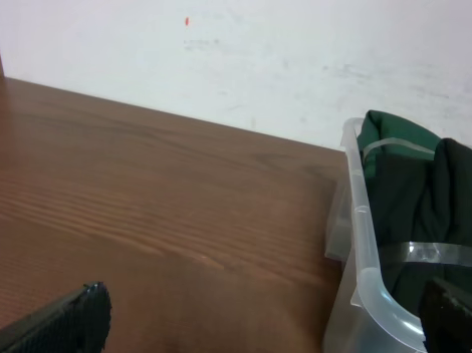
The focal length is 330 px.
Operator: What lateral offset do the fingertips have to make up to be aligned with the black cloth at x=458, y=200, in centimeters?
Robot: 13.2cm to the right to line up with the black cloth at x=458, y=200.
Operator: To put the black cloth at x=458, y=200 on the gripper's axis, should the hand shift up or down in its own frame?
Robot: In the gripper's own frame, pointing straight at the black cloth at x=458, y=200 requires the gripper to move down.
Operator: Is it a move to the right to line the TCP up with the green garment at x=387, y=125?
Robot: yes
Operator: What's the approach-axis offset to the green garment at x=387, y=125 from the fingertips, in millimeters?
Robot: Around 246mm to go.
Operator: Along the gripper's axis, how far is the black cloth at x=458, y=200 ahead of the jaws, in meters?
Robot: 0.115m more.
